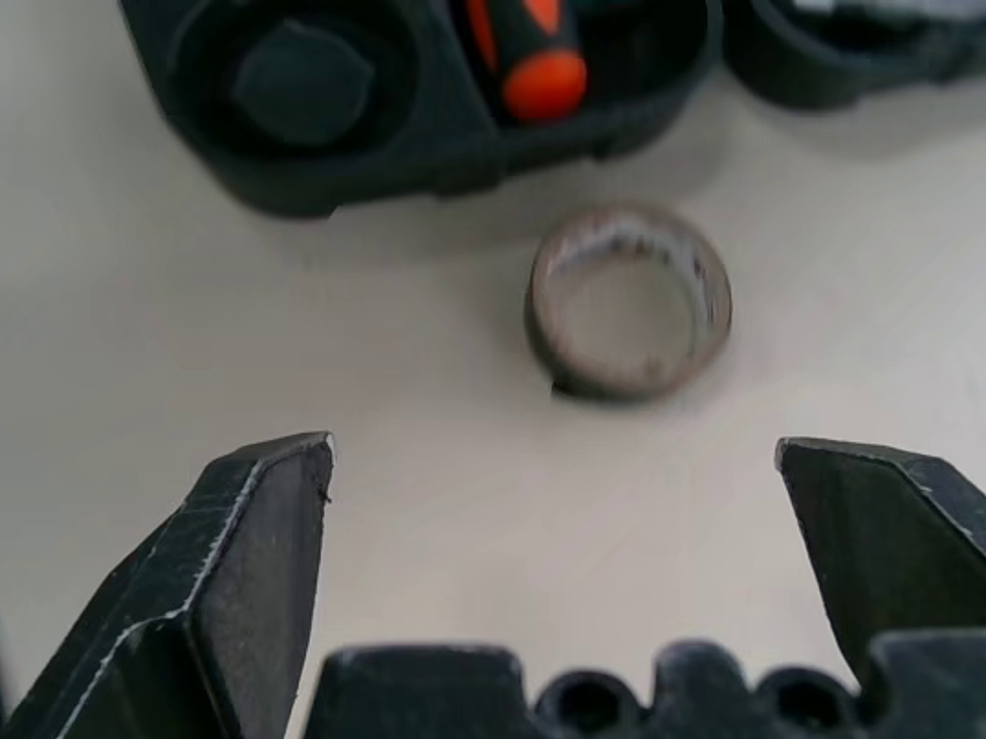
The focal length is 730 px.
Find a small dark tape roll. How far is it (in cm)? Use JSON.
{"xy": [625, 230], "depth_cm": 18.7}
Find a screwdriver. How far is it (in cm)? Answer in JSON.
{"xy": [528, 41], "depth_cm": 17.8}
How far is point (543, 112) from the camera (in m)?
0.180
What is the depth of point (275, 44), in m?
0.184
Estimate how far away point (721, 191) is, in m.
0.203
